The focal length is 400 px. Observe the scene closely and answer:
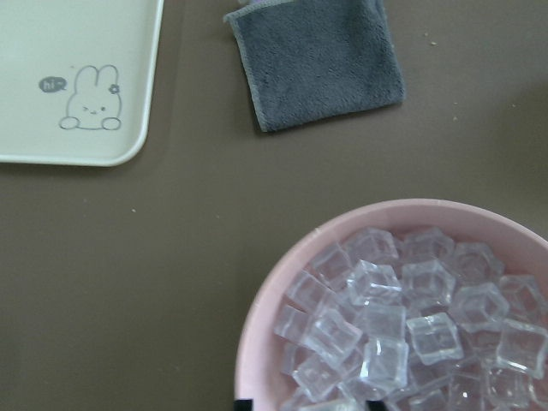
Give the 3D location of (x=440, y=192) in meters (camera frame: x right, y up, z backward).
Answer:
(0.131, 0.009, -0.312)

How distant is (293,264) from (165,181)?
16.5 cm

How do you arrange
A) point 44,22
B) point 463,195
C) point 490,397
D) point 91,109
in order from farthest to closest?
point 44,22, point 91,109, point 463,195, point 490,397

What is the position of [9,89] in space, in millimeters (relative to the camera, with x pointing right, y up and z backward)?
(-255, 110, -379)

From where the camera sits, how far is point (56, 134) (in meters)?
0.363

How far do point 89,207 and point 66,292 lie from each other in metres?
0.074

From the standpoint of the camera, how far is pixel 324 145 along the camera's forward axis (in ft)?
1.087

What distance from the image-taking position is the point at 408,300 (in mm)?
242

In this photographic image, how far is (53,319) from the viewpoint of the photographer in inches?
13.13

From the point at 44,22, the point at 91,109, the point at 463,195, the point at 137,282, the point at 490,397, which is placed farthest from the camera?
the point at 44,22

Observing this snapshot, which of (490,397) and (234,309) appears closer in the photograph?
(490,397)

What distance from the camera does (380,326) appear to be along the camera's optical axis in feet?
0.781

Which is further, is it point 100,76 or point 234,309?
point 100,76

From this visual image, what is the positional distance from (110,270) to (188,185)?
9.8cm

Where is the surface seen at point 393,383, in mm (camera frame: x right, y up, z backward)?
(68, -103, -227)

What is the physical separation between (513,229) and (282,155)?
0.596ft

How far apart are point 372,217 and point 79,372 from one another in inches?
10.58

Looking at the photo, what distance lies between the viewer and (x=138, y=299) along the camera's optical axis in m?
0.328

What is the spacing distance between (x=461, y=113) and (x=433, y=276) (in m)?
0.155

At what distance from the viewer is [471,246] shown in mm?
242

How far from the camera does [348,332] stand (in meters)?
0.237

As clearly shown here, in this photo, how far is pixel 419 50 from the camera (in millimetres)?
335
